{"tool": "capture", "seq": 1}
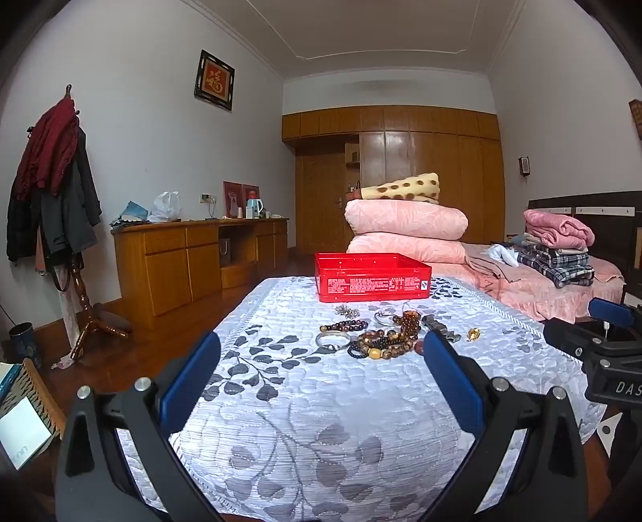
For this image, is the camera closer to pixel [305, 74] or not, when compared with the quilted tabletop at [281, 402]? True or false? false
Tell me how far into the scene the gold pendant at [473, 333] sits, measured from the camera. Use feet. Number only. 1
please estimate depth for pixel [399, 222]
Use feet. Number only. 4
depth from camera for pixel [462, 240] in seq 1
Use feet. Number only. 11
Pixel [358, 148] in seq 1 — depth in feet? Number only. 12
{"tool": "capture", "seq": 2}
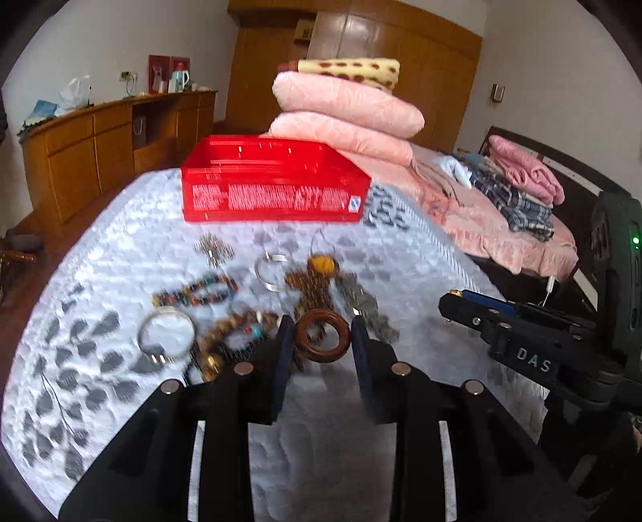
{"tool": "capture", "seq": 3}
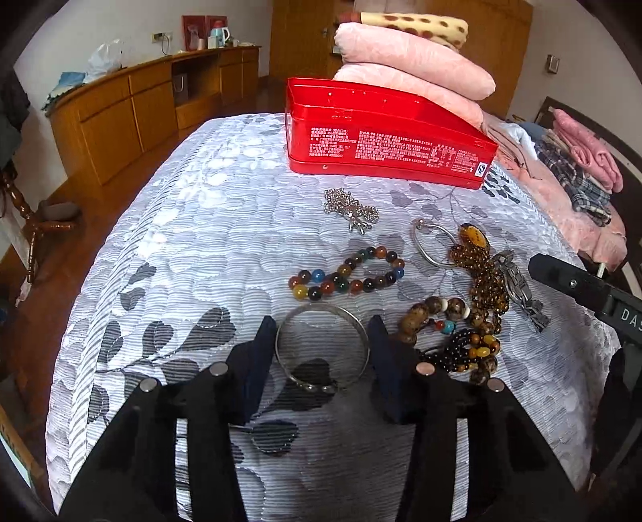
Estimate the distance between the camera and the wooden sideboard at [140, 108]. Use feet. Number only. 3
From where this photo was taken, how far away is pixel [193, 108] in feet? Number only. 5
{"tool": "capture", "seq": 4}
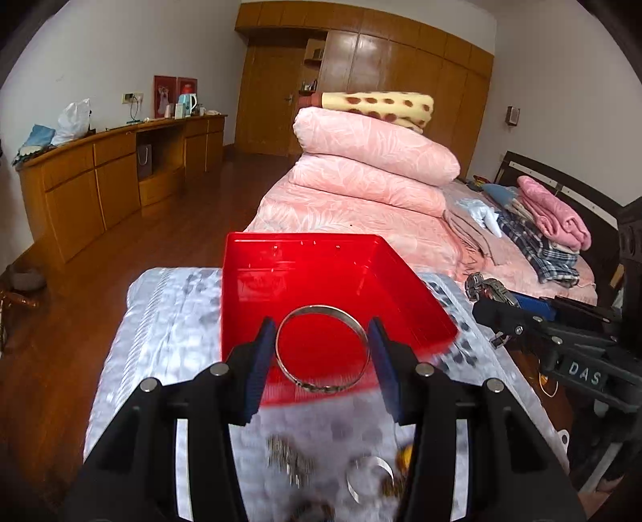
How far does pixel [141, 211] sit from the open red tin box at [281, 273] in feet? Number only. 5
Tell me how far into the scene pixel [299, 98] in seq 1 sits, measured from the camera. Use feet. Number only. 12
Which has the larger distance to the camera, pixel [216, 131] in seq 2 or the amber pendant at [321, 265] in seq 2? pixel [216, 131] in seq 2
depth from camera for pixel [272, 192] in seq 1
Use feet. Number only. 12
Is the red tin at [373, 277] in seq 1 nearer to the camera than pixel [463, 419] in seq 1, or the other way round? pixel [463, 419] in seq 1
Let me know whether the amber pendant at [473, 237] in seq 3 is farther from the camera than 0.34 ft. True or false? true
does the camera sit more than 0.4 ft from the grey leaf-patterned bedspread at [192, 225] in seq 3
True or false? true
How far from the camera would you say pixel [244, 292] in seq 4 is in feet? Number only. 1
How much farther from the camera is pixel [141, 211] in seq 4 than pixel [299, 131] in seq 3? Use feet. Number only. 4
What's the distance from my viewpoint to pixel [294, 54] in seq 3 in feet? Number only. 9
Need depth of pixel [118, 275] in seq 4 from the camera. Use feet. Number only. 3
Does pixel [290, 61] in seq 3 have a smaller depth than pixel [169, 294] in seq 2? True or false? false
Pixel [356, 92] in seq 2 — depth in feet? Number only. 3
